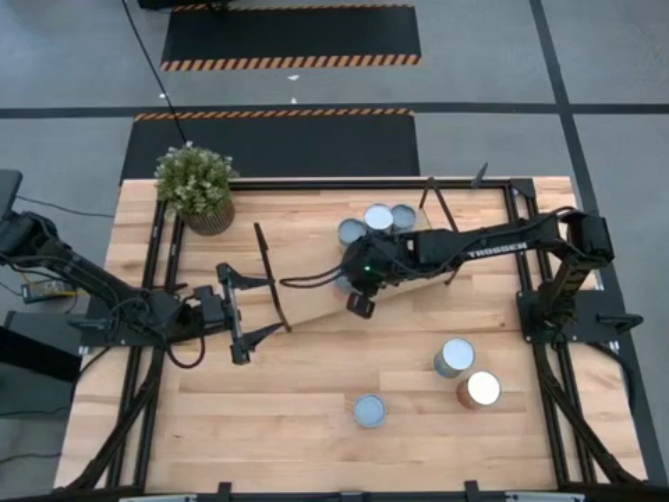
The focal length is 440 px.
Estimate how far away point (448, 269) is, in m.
0.756
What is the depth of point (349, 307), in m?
0.855
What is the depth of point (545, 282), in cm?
91.8
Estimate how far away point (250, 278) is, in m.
0.801
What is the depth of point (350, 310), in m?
0.859
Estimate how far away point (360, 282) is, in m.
0.897
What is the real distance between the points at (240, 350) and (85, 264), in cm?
29.7
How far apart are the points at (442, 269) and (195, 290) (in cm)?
41.6
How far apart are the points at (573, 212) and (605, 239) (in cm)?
6.1
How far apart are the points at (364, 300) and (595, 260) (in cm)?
40.1
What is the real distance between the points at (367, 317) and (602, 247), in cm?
42.0
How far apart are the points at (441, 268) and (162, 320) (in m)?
0.460
